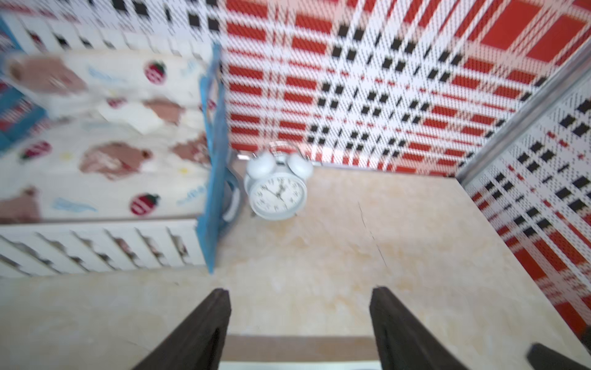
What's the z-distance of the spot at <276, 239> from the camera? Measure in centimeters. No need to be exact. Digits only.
38

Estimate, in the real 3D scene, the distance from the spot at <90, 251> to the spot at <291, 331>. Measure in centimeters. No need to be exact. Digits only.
28

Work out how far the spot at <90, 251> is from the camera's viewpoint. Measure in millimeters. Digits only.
256

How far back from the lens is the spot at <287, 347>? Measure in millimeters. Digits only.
286

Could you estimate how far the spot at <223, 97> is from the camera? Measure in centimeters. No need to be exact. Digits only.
40

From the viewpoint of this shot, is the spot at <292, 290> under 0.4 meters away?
yes

